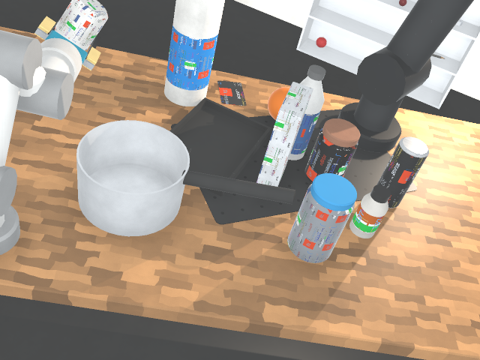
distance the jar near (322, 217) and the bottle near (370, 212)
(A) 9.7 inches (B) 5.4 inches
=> B
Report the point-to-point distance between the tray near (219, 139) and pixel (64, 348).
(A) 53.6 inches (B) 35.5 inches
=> B
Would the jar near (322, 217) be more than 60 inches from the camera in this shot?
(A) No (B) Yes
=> A
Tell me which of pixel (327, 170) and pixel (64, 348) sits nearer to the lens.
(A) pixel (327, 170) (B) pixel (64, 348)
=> A
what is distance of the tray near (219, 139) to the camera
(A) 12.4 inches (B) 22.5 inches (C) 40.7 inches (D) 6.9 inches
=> C
